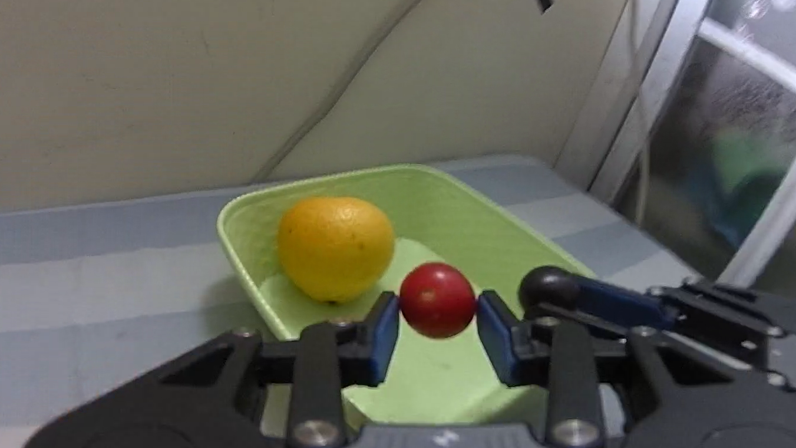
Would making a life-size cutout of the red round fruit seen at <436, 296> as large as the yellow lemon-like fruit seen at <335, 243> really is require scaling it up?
Yes
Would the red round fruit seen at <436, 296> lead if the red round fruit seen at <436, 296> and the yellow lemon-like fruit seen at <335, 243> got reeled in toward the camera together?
Yes
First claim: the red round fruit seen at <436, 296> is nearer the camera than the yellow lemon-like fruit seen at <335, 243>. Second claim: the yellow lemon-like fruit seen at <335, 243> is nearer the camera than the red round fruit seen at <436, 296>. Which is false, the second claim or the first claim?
The second claim
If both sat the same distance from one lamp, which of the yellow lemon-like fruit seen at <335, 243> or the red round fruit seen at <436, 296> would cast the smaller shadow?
The red round fruit
